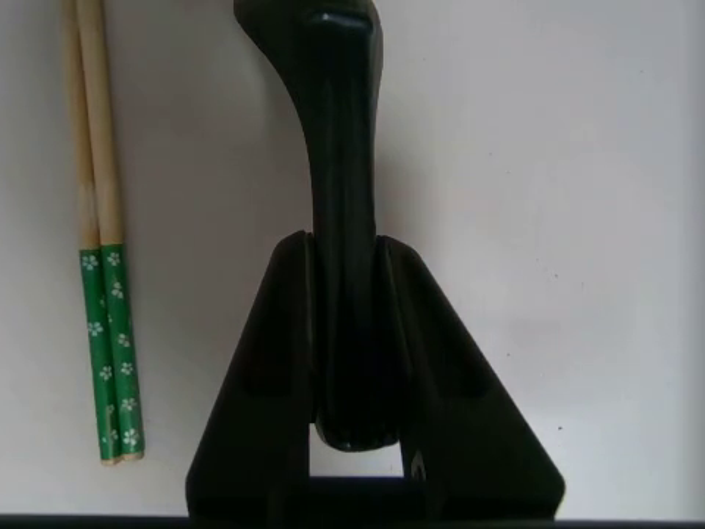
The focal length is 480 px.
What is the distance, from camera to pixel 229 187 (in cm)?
17.4

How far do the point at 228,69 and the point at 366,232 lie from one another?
89 mm

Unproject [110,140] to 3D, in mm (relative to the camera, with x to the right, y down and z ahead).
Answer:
(-86, -44, 164)

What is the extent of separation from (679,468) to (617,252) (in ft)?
0.298

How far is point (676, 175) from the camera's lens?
190 mm

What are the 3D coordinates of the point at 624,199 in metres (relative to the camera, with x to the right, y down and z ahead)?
(0.101, -0.024, 0.188)

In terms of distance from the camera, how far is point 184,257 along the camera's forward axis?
175 millimetres

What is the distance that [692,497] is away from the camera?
0.203 m

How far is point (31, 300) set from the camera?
0.167 metres

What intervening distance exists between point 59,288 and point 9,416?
50mm

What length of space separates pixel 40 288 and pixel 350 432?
5.09 inches

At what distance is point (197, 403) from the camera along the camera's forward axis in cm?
17.8

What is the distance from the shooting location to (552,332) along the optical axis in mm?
191

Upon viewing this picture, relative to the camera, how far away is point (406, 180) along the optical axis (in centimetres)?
17.6
